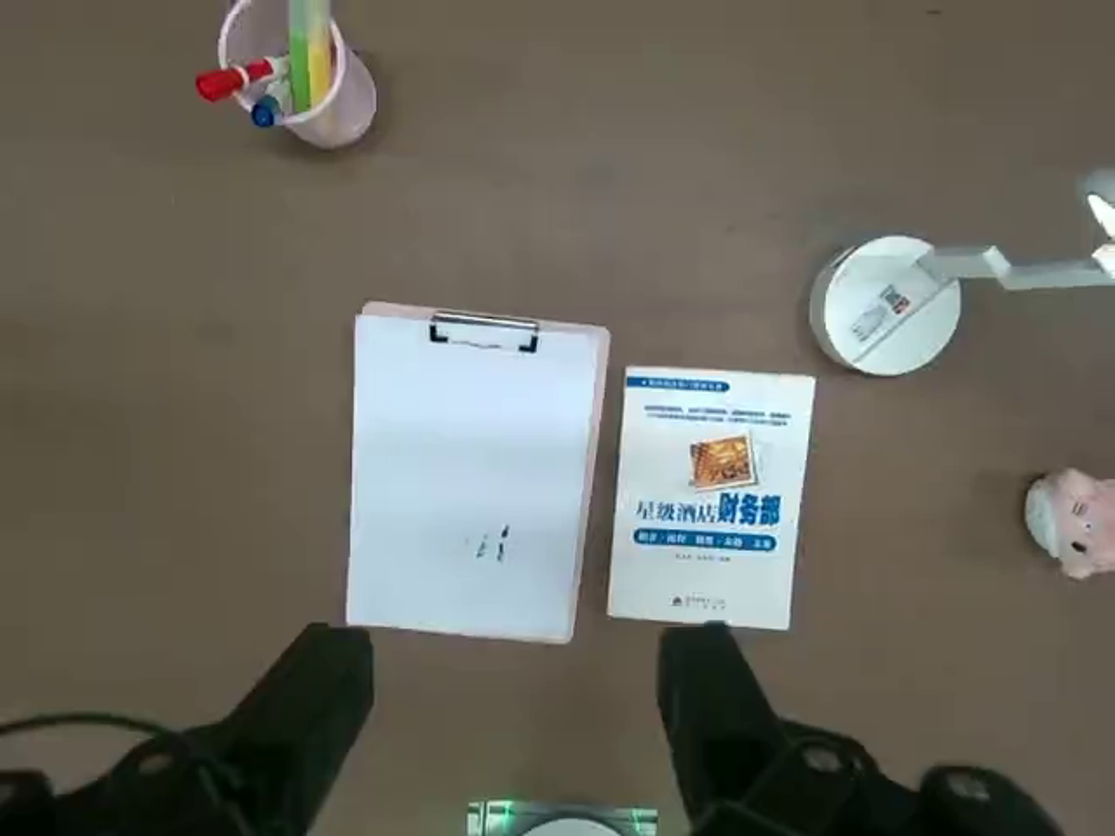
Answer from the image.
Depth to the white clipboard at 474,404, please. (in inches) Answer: 24.2 inches
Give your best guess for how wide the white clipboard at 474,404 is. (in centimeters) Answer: 22.4 centimeters
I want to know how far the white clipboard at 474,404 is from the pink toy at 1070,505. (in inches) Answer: 20.8 inches
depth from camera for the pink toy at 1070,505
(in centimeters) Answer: 57.6 centimeters
